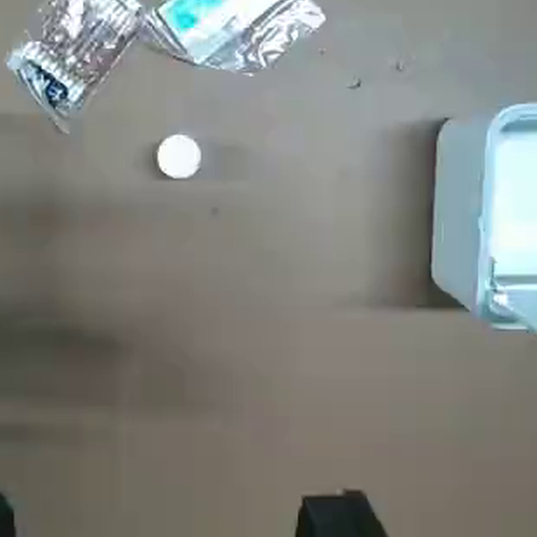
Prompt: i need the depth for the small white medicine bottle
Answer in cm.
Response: 53.2 cm

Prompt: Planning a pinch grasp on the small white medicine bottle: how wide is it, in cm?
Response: 3.6 cm

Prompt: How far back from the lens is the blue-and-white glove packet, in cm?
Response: 51.6 cm

